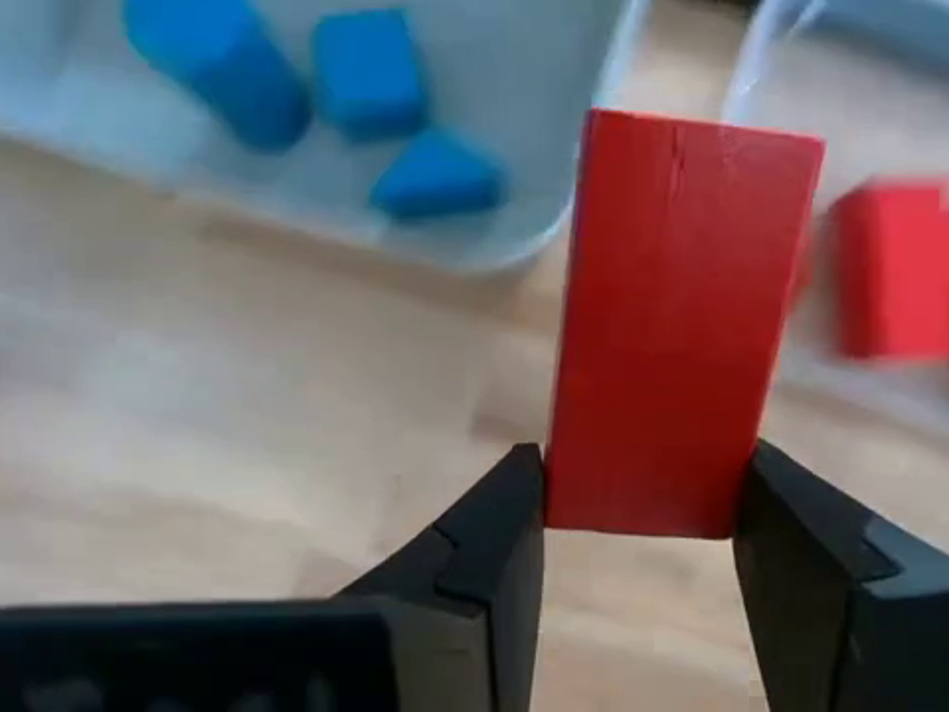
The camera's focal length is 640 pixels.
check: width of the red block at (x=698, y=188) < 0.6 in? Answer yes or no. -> no
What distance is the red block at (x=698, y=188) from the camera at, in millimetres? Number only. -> 78
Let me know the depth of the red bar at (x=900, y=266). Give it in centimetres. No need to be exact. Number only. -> 22
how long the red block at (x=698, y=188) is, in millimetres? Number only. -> 56
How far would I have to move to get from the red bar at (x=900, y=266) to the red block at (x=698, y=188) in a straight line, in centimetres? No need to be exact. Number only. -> 17
